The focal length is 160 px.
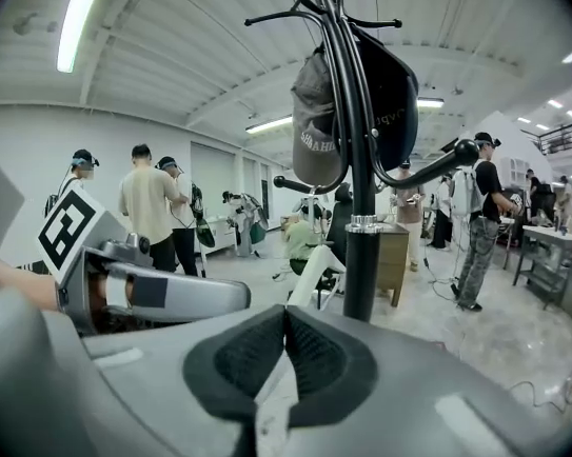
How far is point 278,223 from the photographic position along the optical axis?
505.5 cm

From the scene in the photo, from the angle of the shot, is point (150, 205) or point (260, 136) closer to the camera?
point (150, 205)

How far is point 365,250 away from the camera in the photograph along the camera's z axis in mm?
210

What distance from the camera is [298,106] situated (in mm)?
245

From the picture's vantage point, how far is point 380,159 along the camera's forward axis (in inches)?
8.01

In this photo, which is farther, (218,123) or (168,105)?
(218,123)

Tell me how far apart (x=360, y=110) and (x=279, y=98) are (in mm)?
3016

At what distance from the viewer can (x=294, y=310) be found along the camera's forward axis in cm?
9.8

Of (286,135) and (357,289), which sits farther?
(286,135)

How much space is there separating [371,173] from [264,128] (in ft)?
10.85

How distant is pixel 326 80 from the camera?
0.22 meters

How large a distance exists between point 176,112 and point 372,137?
3.65 meters

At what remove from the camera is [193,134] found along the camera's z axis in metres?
2.86

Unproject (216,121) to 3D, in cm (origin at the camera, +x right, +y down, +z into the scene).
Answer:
(-147.0, -226.3, 283.3)

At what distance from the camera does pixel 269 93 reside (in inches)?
85.19

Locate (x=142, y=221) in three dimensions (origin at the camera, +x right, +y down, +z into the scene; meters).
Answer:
(-1.228, -0.056, 1.092)

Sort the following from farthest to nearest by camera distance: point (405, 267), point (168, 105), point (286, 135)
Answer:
1. point (286, 135)
2. point (168, 105)
3. point (405, 267)

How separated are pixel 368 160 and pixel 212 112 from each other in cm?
311.4

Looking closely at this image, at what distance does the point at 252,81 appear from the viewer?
1.78 m

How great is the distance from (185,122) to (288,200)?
3.48m

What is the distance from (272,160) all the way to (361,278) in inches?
203.29

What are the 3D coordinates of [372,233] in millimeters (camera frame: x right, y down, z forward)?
(118, 7, 202)

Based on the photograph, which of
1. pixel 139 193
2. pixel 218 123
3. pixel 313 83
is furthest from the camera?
pixel 218 123
